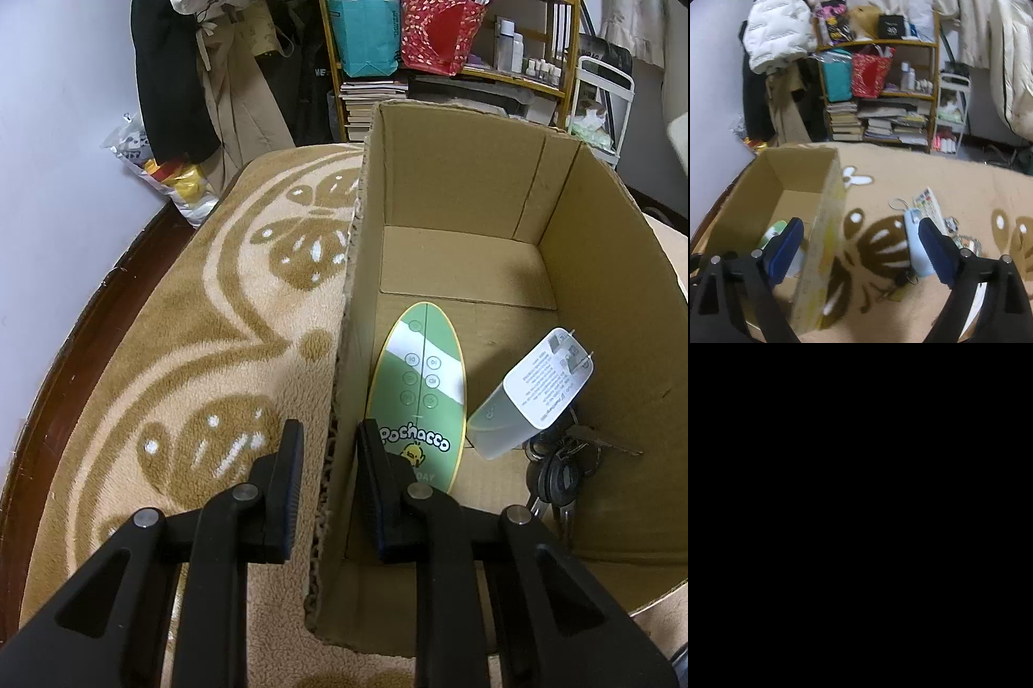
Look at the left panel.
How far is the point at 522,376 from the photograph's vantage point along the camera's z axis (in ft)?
0.40

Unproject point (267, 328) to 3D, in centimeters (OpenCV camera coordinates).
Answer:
(-5.6, -1.1, 23.9)

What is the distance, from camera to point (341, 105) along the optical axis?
779mm

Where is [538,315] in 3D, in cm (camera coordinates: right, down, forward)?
(13.9, -2.0, 20.2)

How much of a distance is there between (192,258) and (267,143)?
0.73 meters

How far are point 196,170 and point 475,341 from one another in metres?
0.93

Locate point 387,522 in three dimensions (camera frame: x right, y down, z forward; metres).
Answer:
(0.011, 0.044, 0.071)

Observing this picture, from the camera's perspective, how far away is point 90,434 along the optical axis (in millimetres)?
205

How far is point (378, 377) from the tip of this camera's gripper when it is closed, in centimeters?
6.1

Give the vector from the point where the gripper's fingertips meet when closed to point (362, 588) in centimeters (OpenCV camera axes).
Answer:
(1.7, 9.2, 0.6)

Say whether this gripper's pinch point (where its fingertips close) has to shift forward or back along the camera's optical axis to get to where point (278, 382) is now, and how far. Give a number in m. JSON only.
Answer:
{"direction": "forward", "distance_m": 0.083}

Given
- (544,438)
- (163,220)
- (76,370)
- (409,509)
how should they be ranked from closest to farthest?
(409,509) → (544,438) → (76,370) → (163,220)

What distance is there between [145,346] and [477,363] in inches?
10.15

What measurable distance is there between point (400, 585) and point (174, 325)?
25.6 cm

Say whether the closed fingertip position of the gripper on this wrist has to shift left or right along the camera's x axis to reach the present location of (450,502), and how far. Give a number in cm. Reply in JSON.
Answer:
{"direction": "right", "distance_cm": 3.3}

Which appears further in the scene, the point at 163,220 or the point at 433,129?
the point at 163,220

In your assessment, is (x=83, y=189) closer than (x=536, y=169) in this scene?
No

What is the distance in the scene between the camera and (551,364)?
12.3 cm

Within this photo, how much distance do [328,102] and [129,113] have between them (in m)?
0.62

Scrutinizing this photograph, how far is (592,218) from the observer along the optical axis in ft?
0.49

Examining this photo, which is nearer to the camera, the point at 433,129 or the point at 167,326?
the point at 433,129

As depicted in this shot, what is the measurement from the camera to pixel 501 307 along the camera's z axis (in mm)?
208

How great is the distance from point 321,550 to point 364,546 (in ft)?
0.26

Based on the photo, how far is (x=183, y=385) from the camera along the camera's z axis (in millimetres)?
220

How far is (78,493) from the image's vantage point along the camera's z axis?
0.582 ft

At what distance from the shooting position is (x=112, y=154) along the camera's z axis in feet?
2.20

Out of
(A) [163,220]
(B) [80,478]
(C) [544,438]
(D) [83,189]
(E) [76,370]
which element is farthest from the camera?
(A) [163,220]
